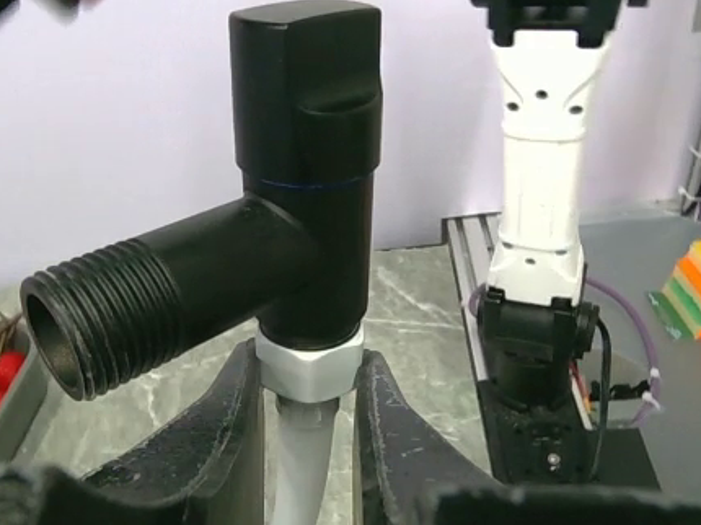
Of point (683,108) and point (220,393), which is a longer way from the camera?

point (683,108)

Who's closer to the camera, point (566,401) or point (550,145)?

point (550,145)

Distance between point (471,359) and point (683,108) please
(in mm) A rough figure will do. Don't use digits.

three hundred ninety-one millimetres

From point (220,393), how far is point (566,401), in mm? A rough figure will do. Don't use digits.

four hundred ninety-six millimetres

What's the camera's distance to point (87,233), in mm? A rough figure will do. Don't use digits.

eight hundred twenty-seven millimetres

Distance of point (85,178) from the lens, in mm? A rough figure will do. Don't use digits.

seven hundred seventy-eight millimetres

